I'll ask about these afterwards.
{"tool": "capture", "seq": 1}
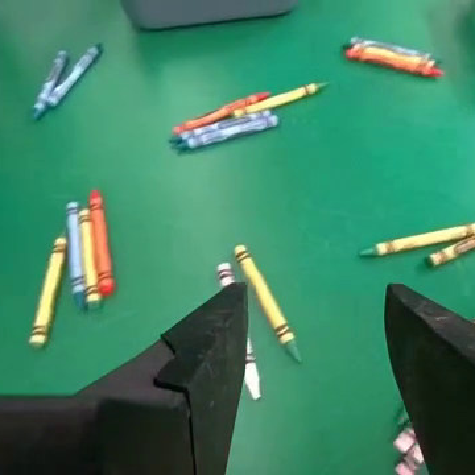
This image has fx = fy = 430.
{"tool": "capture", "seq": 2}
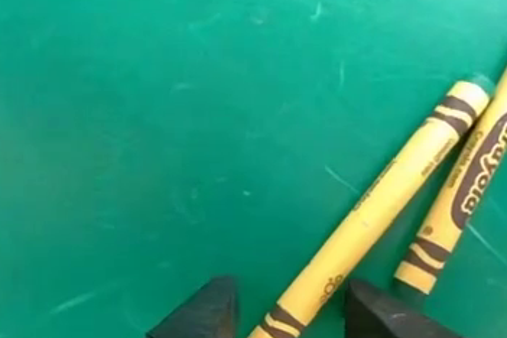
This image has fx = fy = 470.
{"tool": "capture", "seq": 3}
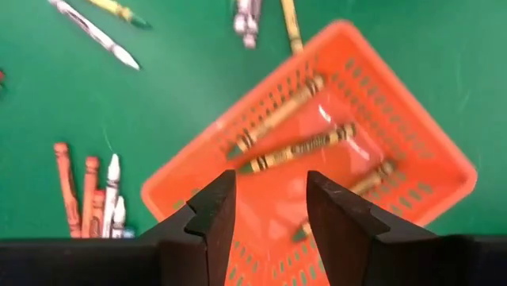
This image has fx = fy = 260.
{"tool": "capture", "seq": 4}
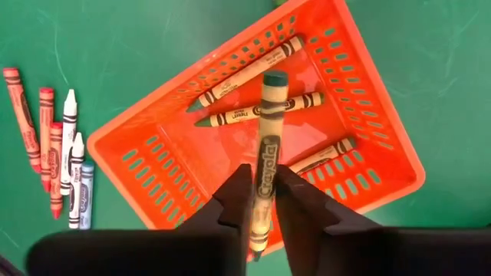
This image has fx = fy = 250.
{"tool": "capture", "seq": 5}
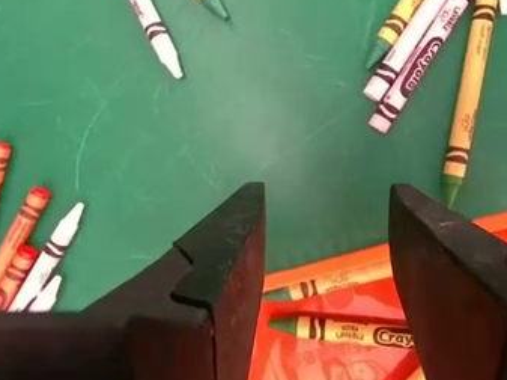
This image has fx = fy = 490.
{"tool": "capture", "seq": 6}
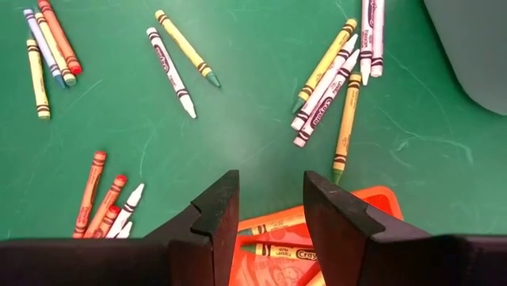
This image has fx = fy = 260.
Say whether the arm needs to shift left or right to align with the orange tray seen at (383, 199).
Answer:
Right.
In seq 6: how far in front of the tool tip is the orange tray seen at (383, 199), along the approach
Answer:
~32 millimeters.
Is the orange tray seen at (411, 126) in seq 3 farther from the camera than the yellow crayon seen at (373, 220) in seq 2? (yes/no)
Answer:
Yes.
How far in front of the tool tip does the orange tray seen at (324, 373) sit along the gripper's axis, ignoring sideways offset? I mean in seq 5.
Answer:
~60 millimeters.
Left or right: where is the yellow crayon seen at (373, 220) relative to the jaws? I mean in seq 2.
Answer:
Right.
